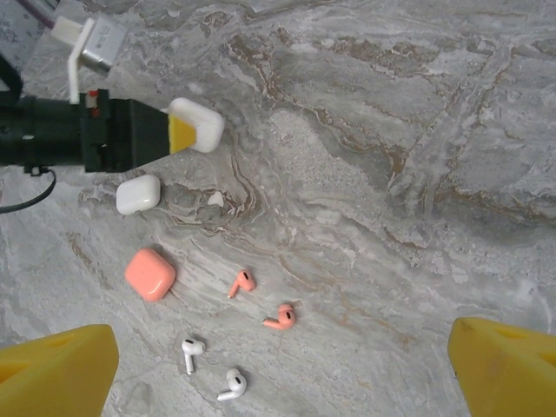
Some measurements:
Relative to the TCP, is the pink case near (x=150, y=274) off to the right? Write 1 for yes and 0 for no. 0
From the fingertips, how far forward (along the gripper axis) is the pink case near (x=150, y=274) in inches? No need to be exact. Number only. 9
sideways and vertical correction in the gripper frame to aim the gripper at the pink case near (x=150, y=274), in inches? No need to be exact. left by 5, down by 6
